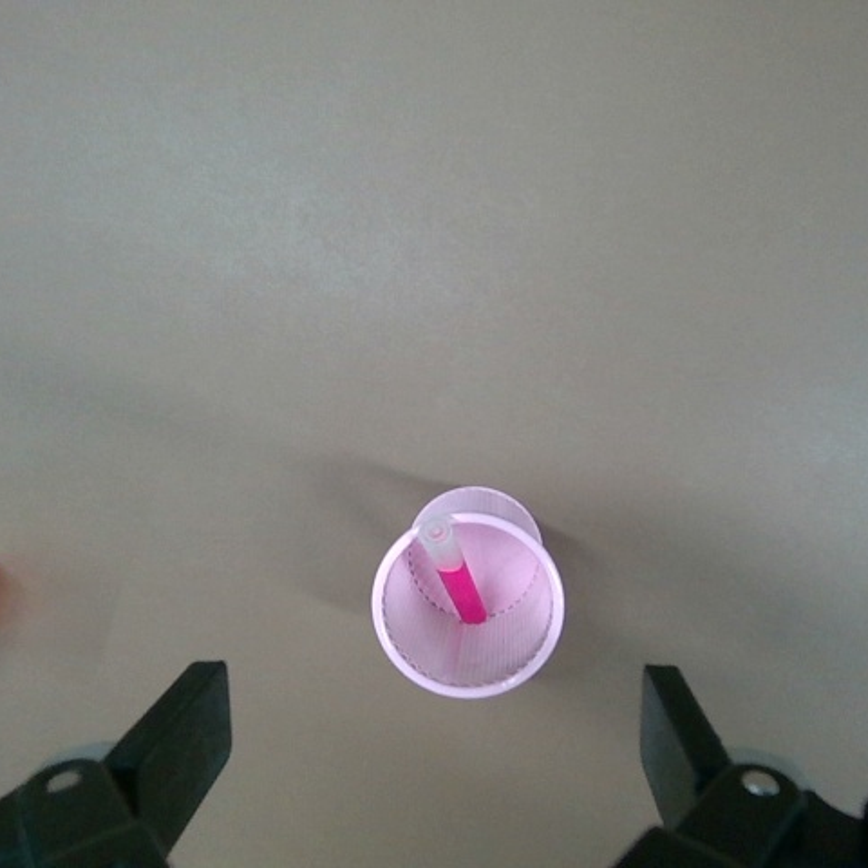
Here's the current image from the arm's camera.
- from the fingertips, is the pink marker at (436, 537) under 9 cm away
- no
